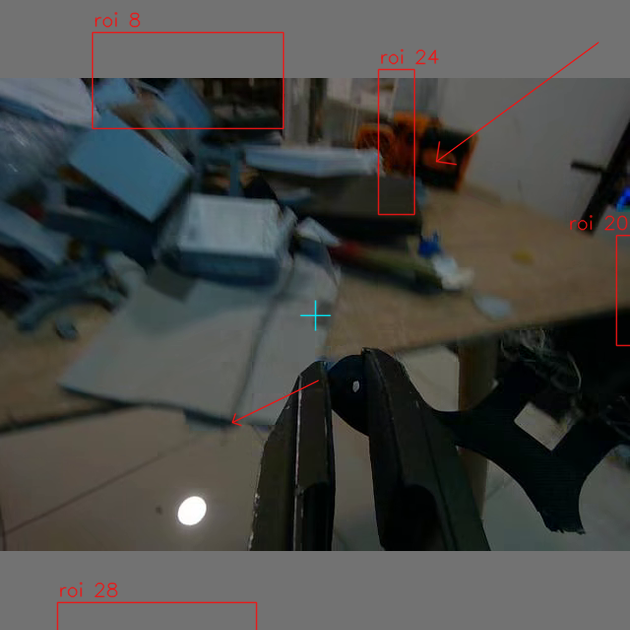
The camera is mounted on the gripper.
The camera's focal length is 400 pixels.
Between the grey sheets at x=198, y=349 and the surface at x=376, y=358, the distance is 0.205 meters.
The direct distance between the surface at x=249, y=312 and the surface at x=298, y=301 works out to 0.044 meters.
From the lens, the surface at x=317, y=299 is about 0.345 meters away.
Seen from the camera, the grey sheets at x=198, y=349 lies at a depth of 0.280 meters.
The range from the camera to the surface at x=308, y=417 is 0.079 meters.
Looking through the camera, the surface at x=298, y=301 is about 0.337 meters away.
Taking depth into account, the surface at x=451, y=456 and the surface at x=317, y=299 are 0.275 meters apart.
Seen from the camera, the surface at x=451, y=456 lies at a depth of 0.074 meters.
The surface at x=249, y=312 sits 0.318 meters from the camera.
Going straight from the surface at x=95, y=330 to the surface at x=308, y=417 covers 0.256 meters.
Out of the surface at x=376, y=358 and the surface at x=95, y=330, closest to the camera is the surface at x=376, y=358.
